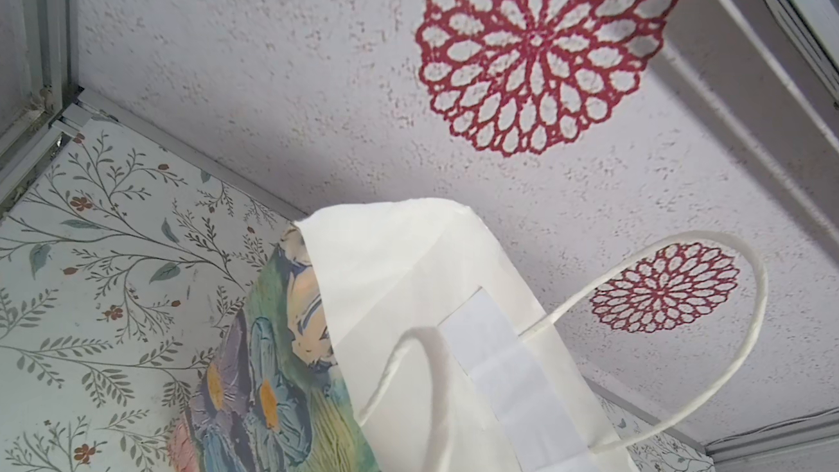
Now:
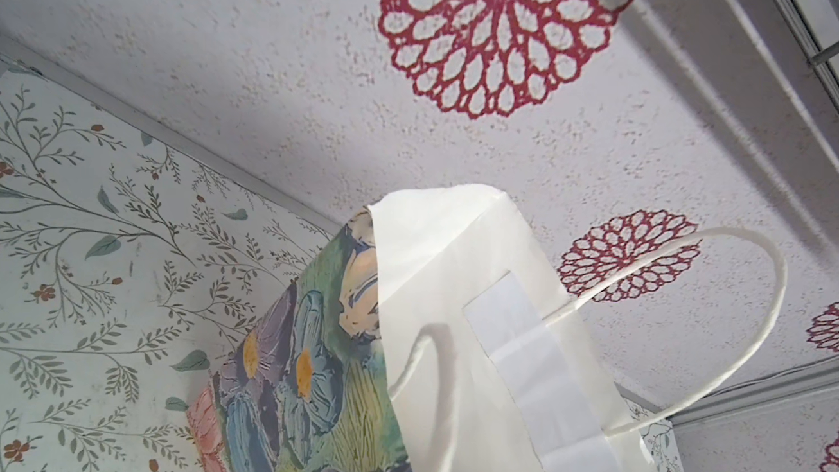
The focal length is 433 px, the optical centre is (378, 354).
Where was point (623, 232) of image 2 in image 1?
[656, 264]
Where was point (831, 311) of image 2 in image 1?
out of view
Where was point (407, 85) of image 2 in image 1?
[444, 127]
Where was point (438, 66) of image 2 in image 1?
[474, 109]
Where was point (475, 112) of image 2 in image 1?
[508, 151]
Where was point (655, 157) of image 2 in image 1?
[687, 191]
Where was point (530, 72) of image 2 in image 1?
[562, 113]
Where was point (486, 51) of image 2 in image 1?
[520, 95]
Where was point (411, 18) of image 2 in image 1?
[449, 67]
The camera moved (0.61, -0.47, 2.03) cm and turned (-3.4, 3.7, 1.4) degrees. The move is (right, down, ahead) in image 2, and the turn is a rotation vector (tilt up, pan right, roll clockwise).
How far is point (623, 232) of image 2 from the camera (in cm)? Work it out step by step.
Match in image 1: (656, 264)
Lens distortion: small
Without the rotation = (656, 264) rotated by (3.4, -3.7, -1.4) degrees = (619, 234)
Parallax in x = 619 − 623 = -4 px, too small to triangulate
Depth by eye ≈ 55.8 cm
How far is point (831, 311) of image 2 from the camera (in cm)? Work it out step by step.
Match in image 1: out of view, so can't triangulate
Depth by eye ≈ 64.7 cm
